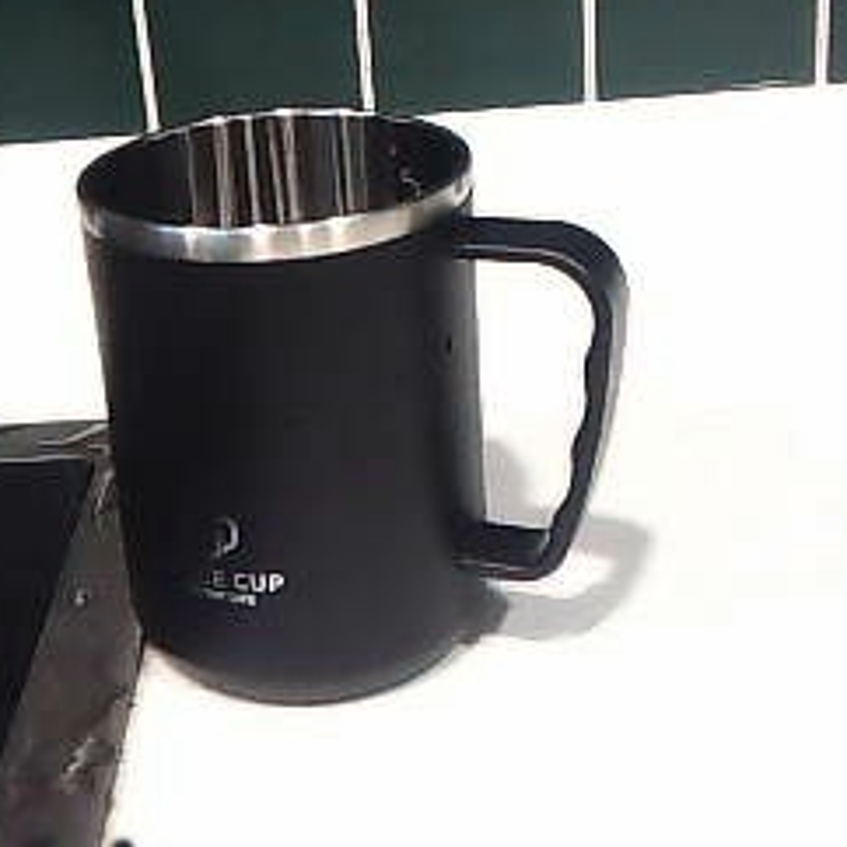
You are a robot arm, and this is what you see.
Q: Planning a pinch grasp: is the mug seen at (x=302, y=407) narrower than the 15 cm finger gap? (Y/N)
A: Y
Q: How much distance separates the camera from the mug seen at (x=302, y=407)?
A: Close to 31.9 cm.
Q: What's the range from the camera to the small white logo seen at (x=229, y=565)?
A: Approximately 33.0 cm.
